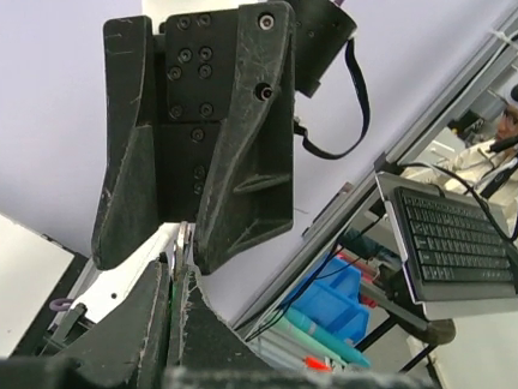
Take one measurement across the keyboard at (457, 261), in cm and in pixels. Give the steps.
Actual size ≈ 14.6 cm
Edge pixels: (444, 197), (465, 298)
Size in the image = √((465 - 444)² + (298 - 197)²) = 103 px
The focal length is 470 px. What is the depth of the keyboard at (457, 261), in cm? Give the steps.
Depth = focal length × actual size / size in the image = 470 × 14.6 / 103 = 66.6 cm
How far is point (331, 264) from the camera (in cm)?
111.1
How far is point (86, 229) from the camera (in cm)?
82.4
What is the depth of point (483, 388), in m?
2.373
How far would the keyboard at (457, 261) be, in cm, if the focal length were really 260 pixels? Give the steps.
Depth = focal length × actual size / size in the image = 260 × 14.6 / 103 = 36.9 cm
